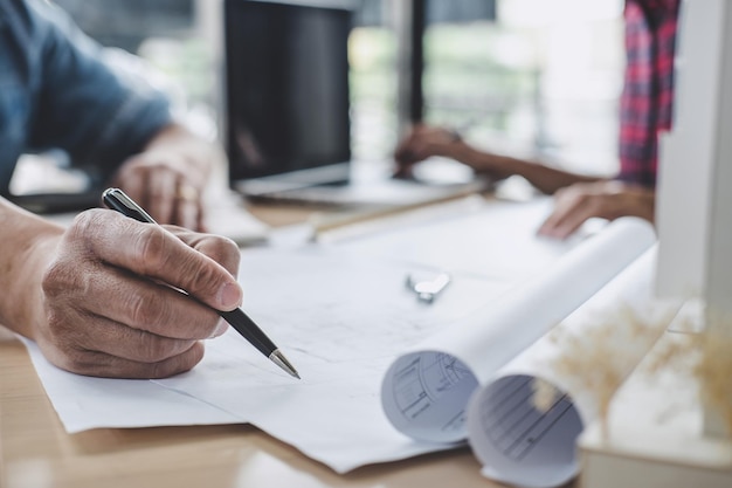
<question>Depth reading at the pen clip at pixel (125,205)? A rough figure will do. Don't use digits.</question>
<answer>sixty-four centimetres</answer>
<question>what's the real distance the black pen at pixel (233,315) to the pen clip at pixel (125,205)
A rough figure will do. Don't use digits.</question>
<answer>eight centimetres</answer>
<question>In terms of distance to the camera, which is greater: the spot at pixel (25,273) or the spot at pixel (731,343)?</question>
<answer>the spot at pixel (25,273)</answer>
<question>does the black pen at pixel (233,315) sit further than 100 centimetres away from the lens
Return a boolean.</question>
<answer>false</answer>
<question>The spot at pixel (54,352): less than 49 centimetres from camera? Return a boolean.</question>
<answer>false</answer>
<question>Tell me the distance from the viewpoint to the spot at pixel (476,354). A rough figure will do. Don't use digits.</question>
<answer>fifty-five centimetres</answer>
